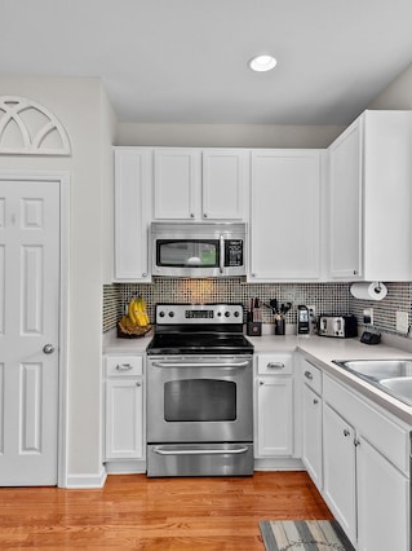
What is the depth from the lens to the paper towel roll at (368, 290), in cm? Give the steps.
Edges: (349, 291), (387, 291)
Real span parallel to the image plane ~ 25.0 cm
Apparent span = 387 - 349 = 38 px
Focal length ~ 420 px
Distance from the camera = focal length * real span / apparent span = 420 * 25.0 / 38 = 276.3 cm
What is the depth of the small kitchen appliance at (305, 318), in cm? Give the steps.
Edges: (304, 305), (304, 334)
Real span parallel to the image plane ~ 24.3 cm
Apparent span = 334 - 305 = 29 px
Distance from the camera = focal length * real span / apparent span = 420 * 24.3 / 29 = 351.9 cm
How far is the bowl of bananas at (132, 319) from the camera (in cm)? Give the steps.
Edges: (134, 296), (134, 338)
Real span parallel to the image plane ~ 33.5 cm
Apparent span = 338 - 296 = 42 px
Distance from the camera = focal length * real span / apparent span = 420 * 33.5 / 42 = 335.0 cm
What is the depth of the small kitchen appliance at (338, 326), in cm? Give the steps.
Edges: (317, 326), (358, 326)
Real span parallel to the image plane ~ 31.5 cm
Apparent span = 358 - 317 = 41 px
Distance from the camera = focal length * real span / apparent span = 420 * 31.5 / 41 = 322.7 cm
